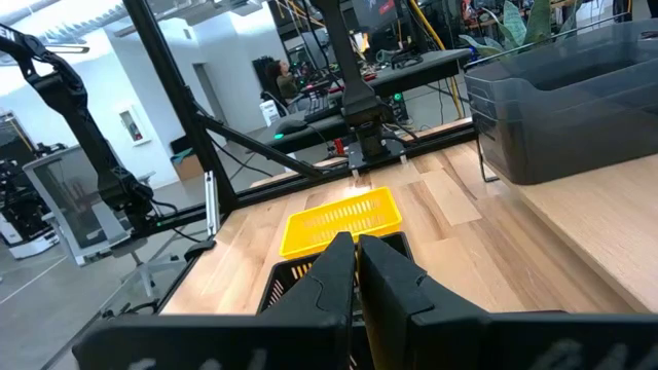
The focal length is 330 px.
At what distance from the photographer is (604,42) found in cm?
43.7

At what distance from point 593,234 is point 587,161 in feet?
0.416

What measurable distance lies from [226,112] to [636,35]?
4.747m

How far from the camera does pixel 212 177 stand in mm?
747

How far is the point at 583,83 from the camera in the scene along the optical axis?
33.8 centimetres

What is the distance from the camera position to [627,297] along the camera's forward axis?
0.234 m

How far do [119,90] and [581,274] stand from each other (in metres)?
5.122

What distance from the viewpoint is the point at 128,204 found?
0.764 metres

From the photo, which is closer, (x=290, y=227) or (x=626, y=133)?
(x=626, y=133)

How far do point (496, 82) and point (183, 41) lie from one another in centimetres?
486.3

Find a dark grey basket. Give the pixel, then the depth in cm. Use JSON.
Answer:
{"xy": [571, 98], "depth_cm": 34.5}

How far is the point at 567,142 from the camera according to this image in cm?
36.5

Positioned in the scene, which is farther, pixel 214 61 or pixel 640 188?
pixel 214 61

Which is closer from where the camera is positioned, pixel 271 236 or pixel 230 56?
pixel 271 236

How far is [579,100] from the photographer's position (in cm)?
34.5

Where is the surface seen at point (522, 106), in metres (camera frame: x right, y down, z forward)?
(0.210, -0.086, 0.355)

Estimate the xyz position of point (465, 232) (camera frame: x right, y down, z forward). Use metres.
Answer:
(0.176, 0.059, 0.424)

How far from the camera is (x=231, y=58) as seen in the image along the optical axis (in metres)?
4.456
